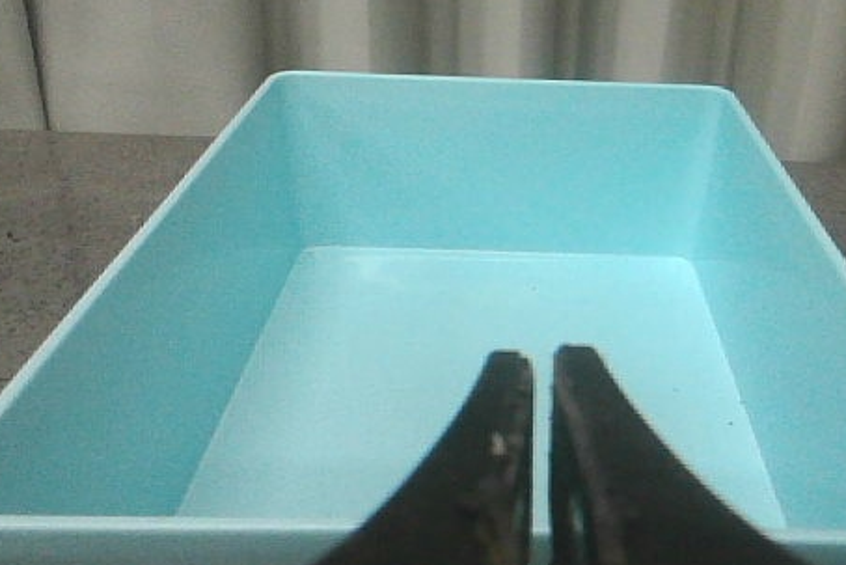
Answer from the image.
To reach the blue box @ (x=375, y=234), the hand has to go left.
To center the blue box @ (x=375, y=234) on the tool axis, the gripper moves 82mm to the left and 117mm down.
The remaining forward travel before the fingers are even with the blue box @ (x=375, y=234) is 355mm.
